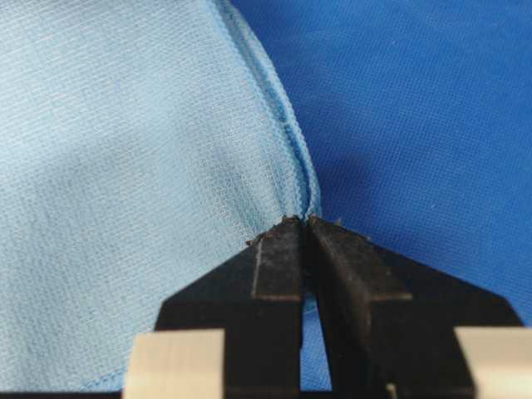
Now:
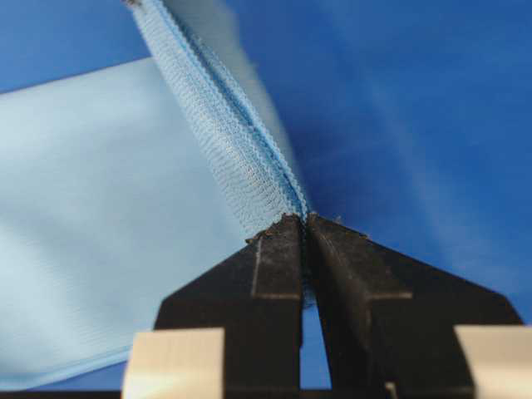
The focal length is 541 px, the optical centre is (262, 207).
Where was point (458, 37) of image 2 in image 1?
out of view
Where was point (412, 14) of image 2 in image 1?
out of view
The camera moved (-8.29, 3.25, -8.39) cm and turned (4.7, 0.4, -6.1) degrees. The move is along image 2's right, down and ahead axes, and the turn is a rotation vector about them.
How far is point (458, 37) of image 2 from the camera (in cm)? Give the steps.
Match in image 1: out of view, so can't triangulate
Estimated depth: about 30.8 cm
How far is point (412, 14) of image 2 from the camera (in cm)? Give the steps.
Match in image 1: out of view, so can't triangulate
Estimated depth: about 30.8 cm
